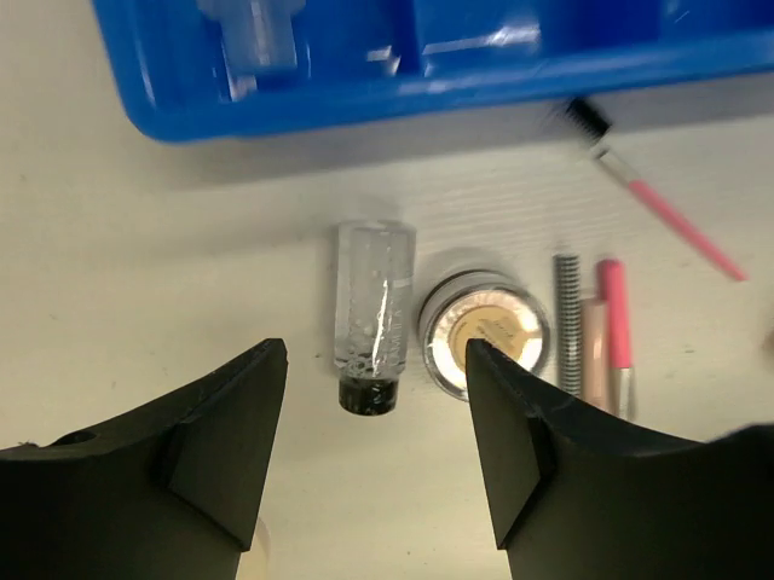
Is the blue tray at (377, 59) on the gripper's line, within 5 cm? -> Yes
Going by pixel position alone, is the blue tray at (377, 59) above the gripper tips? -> Yes
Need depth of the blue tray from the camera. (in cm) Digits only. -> 21.0
